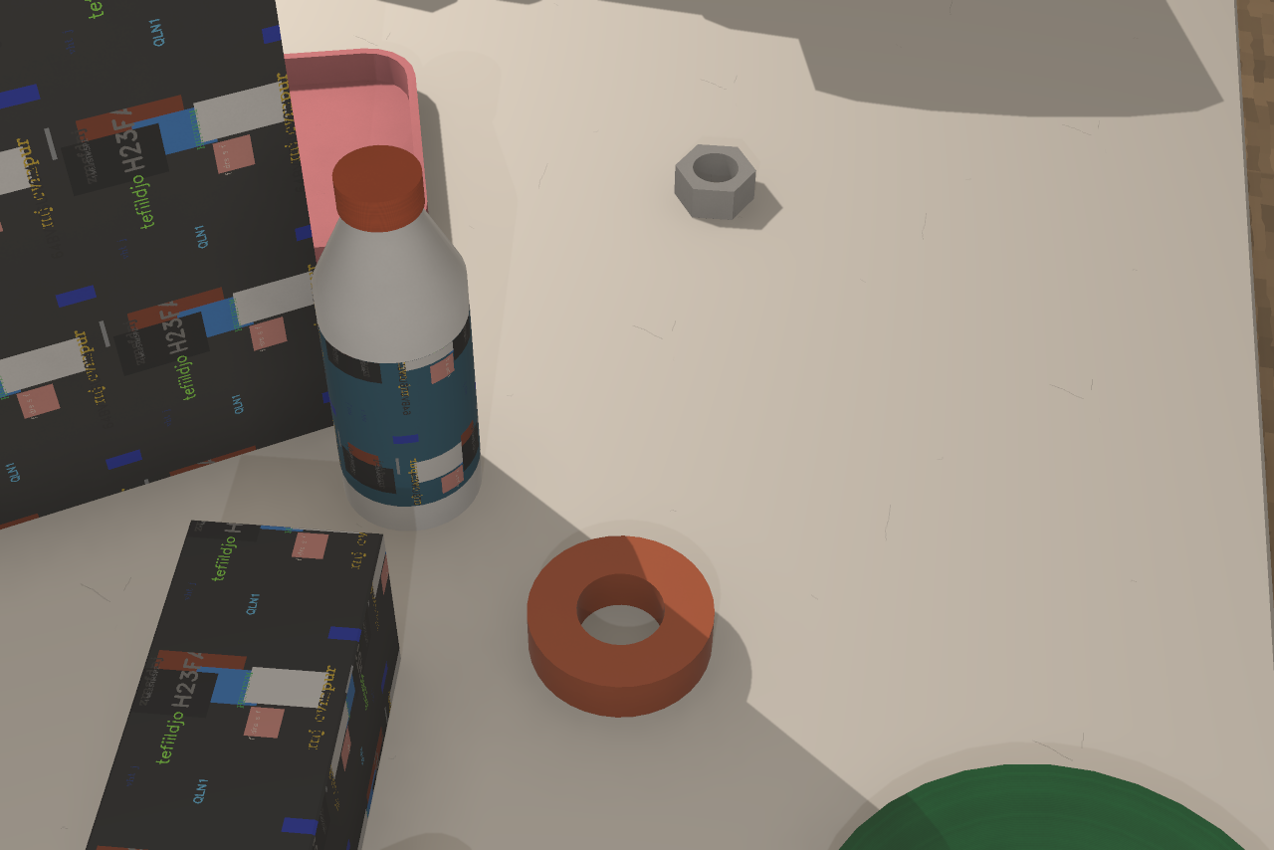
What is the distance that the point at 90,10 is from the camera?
565 millimetres

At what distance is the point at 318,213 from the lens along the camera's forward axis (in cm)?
82.5

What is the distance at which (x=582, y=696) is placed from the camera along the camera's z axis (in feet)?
2.109

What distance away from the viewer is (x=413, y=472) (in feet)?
2.228

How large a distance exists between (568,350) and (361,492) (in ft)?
0.402

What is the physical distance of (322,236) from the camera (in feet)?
2.672

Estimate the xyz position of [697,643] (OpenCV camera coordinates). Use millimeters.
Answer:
(21, 78, 647)

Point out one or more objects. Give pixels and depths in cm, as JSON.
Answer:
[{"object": "bottle", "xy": [397, 347], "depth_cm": 63.1}, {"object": "nut", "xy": [715, 181], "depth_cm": 84.8}]

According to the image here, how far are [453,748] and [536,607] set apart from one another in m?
0.059

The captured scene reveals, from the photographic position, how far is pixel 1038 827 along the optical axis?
606 millimetres

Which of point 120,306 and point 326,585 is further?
point 120,306

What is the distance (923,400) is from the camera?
0.755 m

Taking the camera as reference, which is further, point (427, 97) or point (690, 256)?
point (427, 97)

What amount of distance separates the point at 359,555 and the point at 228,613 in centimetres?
4.7

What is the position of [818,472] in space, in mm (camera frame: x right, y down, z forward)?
(73, 19, 728)

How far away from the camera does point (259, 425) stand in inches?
28.42

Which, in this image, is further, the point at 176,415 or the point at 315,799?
the point at 176,415

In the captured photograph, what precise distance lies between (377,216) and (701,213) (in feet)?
0.839
